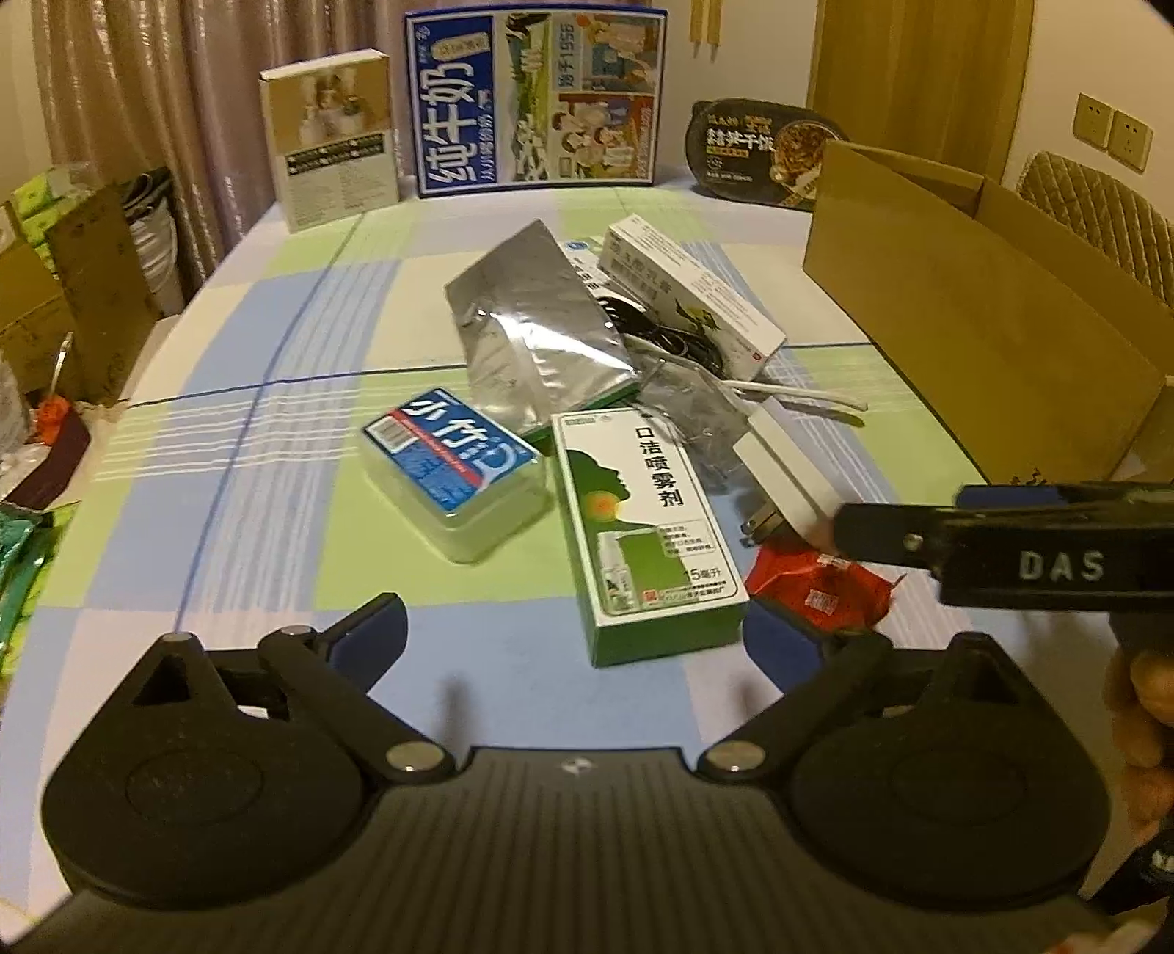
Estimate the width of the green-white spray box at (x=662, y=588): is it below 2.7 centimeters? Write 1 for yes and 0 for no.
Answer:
0
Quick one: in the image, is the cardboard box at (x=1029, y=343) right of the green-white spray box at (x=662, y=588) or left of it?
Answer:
right
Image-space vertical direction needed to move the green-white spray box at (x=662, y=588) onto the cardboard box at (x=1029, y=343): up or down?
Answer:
up
